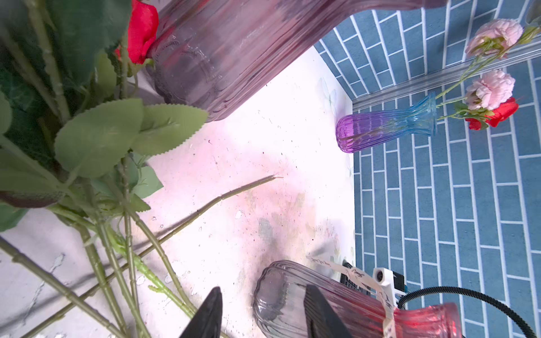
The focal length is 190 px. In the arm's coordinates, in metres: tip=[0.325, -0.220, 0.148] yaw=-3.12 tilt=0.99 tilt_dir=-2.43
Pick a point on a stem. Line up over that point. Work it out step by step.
Stem: pixel (62, 289)
Spot straight below the gripper: (151, 252)
Error right in the picture ≈ -0.058 m
Error up in the picture ≈ -0.016 m
Picture right, in the arm's axes = (cos(yaw), sin(yaw)) = (cos(-3.12), sin(-3.12)) = (-1.000, -0.022)
Picture up, in the arm's axes = (-sin(yaw), cos(yaw)) = (0.022, -1.000)
Move = error right · picture right + error up · picture up = -0.058 · (-1.000, -0.022) + (-0.016) · (0.022, -1.000) = (0.058, 0.017) m
New position = tip + move = (0.325, -0.220) + (0.058, 0.017) = (0.383, -0.203) m
Distance to move = √(0.058² + 0.017²) = 0.060 m
Already lined up (within 0.02 m)? 0.060 ≥ 0.02, so no
